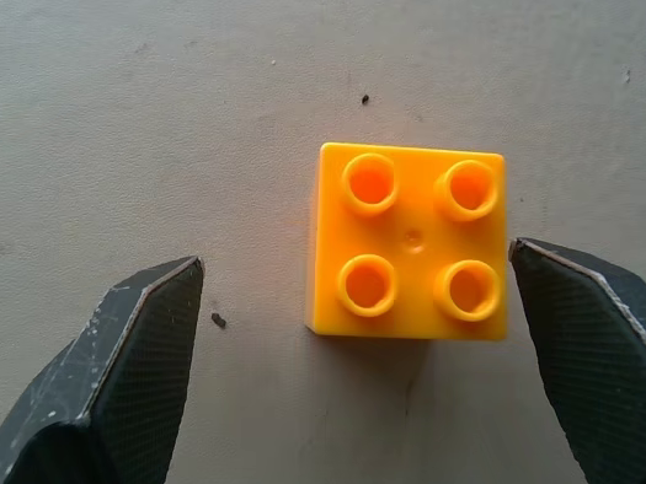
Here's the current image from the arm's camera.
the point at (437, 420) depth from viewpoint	11.2 cm.
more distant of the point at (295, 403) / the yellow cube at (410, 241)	The point at (295, 403).
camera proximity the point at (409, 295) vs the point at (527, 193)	The point at (409, 295).
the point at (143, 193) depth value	11.7 cm.
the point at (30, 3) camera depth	12.4 cm.
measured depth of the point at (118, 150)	11.9 cm.
